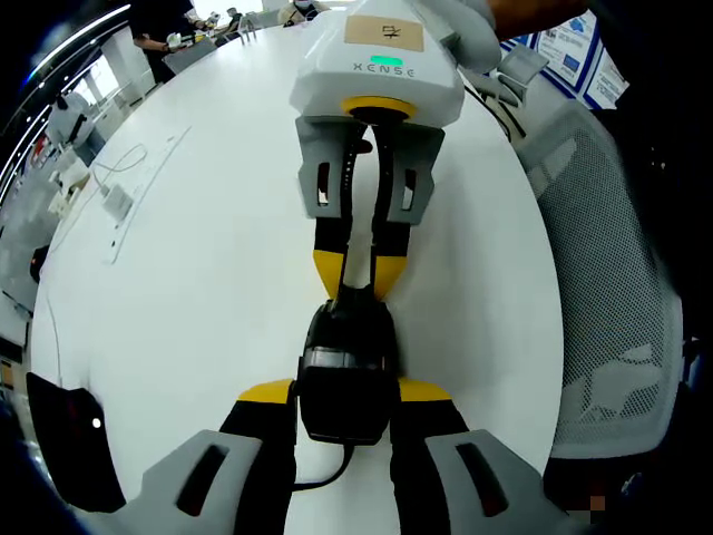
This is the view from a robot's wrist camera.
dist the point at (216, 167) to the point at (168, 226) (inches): 4.2
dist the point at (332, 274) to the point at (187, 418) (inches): 8.0
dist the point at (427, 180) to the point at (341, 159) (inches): 2.1
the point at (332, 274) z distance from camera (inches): 6.6
